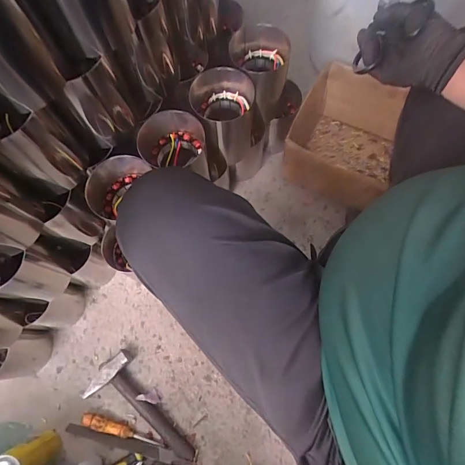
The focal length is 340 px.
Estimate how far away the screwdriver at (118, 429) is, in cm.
73.9
